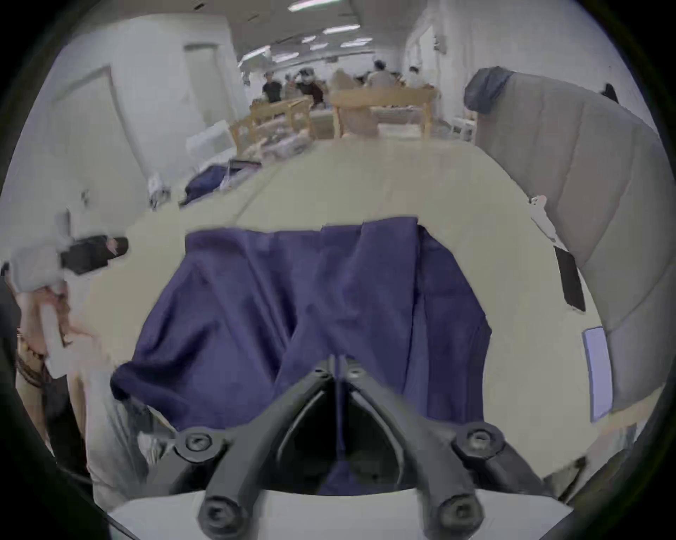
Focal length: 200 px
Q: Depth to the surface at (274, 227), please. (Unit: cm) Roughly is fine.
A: 41 cm
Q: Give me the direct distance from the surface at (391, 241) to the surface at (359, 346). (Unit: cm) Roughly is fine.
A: 15 cm
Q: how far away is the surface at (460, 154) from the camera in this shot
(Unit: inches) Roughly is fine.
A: 23 in
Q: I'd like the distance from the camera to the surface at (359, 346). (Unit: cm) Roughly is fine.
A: 20 cm
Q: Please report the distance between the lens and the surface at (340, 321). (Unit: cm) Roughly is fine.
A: 22 cm
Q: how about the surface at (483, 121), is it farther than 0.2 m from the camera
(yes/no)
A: Yes
